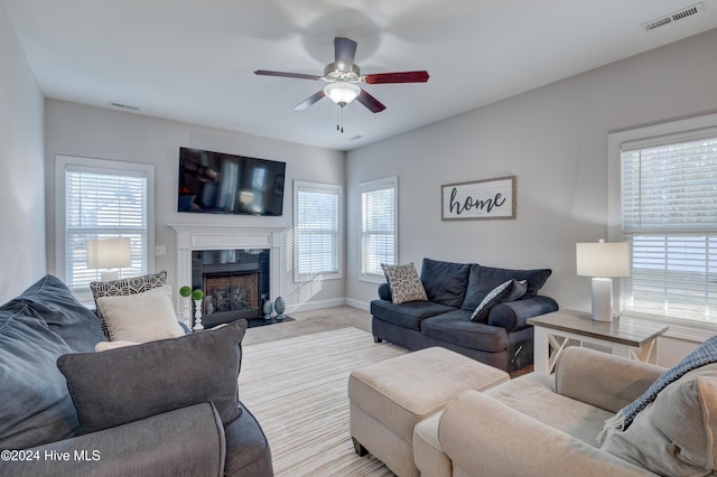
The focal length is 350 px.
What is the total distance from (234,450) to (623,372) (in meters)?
1.71

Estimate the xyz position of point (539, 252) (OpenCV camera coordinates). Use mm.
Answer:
(1879, 145, 3629)

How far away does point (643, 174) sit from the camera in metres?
2.92

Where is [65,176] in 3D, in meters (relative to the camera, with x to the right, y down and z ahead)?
(-3.33, -0.71, 3.97)

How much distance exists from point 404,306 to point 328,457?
2.05m

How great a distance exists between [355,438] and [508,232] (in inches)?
110

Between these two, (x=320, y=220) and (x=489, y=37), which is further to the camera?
(x=320, y=220)

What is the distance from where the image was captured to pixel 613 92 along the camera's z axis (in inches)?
121

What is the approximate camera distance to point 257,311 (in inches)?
215

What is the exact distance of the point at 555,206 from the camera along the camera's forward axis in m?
3.49

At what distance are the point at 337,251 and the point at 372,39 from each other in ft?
13.1

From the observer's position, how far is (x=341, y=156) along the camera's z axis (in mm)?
6289

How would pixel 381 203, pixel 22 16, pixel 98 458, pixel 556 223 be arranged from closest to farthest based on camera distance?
pixel 98 458, pixel 22 16, pixel 556 223, pixel 381 203

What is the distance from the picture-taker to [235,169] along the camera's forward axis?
5078 mm

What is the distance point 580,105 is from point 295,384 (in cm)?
366

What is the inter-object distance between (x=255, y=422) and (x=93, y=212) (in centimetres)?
411

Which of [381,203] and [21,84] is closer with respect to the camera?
[21,84]

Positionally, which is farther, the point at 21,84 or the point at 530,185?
the point at 530,185

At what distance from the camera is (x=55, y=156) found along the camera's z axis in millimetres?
3906

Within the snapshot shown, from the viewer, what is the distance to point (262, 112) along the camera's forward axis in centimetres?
431

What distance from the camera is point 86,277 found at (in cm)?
412

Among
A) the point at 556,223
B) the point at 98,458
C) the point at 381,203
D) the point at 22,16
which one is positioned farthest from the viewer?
the point at 381,203

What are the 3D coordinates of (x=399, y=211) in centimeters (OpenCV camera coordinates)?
(62, -41, 528)
